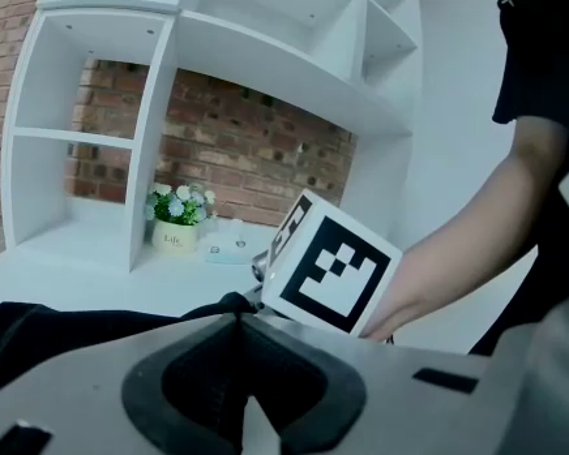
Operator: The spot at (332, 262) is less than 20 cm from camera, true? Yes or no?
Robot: yes
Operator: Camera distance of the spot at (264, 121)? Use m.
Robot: 0.638
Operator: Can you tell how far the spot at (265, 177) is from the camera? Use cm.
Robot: 71.0
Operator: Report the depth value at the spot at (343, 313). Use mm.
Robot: 110
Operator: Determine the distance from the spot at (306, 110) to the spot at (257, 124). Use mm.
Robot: 176
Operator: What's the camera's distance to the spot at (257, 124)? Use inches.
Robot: 24.8
